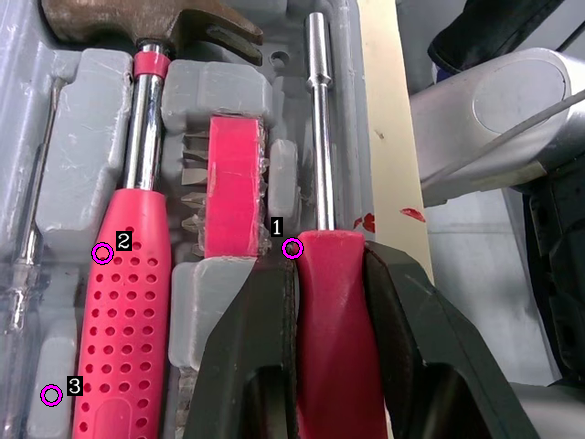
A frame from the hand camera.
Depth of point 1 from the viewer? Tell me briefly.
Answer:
Approximately 0.098 metres.
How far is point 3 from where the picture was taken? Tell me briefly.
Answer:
Approximately 0.096 metres.
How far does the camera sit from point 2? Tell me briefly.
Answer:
It's roughly 0.101 metres from the lens.
